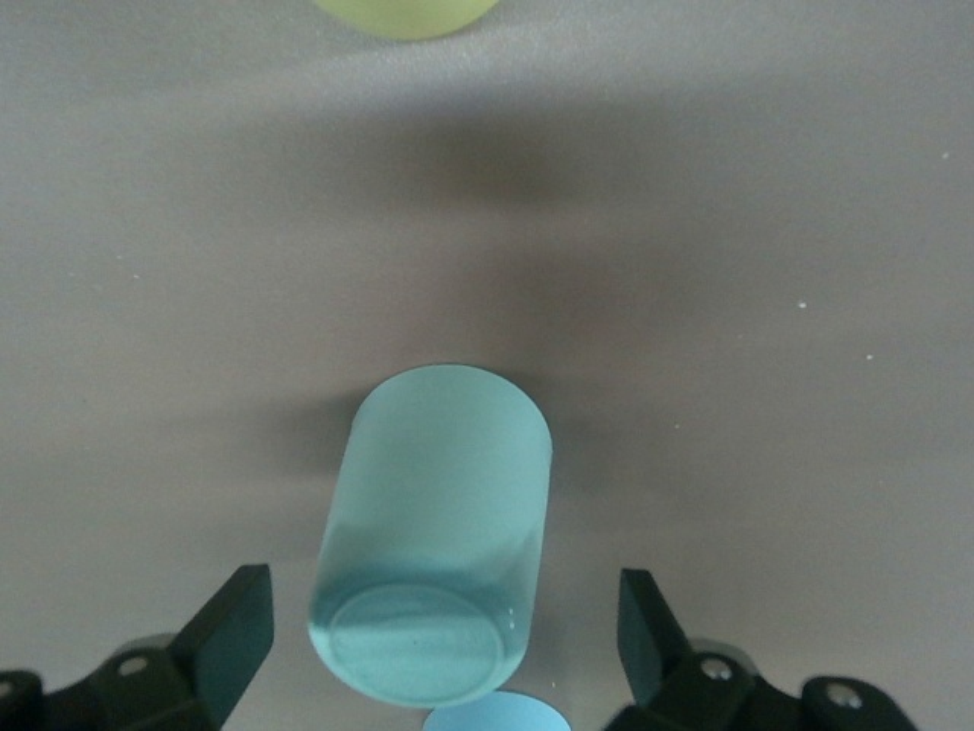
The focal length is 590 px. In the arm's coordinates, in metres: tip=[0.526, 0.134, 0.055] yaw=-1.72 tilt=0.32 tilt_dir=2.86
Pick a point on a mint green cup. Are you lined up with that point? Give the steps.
Mint green cup: at (434, 550)
Going straight down, the gripper lands at: (452, 582)
Error right in the image: about -0.002 m
Error up in the image: about 0.026 m
Image right, in the arm's axes = (cos(yaw), sin(yaw)) = (cos(-1.72), sin(-1.72)) = (-0.149, -0.989)
Image up, in the arm's axes = (-sin(yaw), cos(yaw)) = (0.989, -0.149)
Move = error right * image right + error up * image up = -0.002 * (-0.149, -0.989) + 0.026 * (0.989, -0.149) = (0.026, -0.002) m
Goal = tip + move = (0.526, 0.134) + (0.026, -0.002) = (0.552, 0.132) m
Length of the move = sqrt(0.026^2 + (-0.002)^2) = 0.026 m
Lined up (within 0.02 m)? 0.026 >= 0.02, so no
